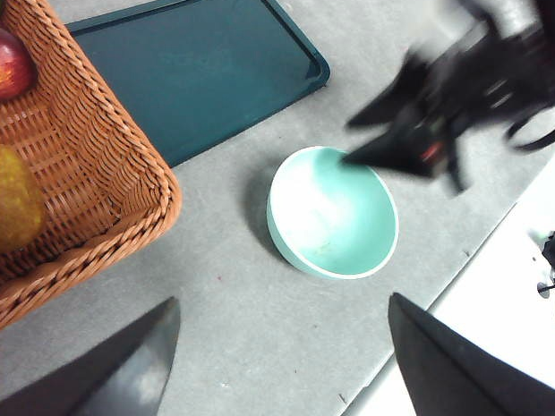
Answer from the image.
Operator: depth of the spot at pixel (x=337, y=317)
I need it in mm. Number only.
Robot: 363
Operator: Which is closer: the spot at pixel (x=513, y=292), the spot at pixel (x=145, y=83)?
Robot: spot at pixel (x=145, y=83)
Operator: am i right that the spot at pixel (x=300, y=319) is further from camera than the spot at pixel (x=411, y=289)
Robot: no
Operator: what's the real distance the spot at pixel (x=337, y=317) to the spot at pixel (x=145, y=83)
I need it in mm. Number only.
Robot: 277
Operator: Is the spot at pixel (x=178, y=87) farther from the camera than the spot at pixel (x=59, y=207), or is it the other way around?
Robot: spot at pixel (x=178, y=87)
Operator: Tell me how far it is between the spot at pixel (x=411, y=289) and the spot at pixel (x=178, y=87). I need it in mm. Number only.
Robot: 302
